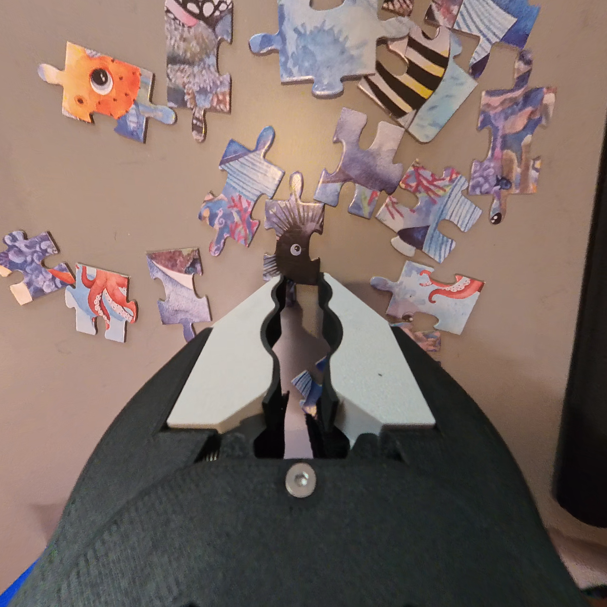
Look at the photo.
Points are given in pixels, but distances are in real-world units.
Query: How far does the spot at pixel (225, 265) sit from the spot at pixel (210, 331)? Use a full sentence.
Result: Taking depth into account, the spot at pixel (210, 331) and the spot at pixel (225, 265) are 7.4 cm apart.
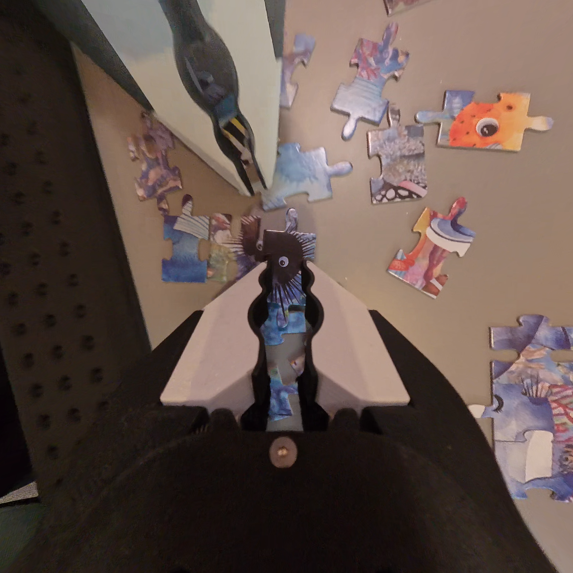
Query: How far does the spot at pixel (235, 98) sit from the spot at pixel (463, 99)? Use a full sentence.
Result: Taking depth into account, the spot at pixel (463, 99) and the spot at pixel (235, 98) are 13.9 cm apart.
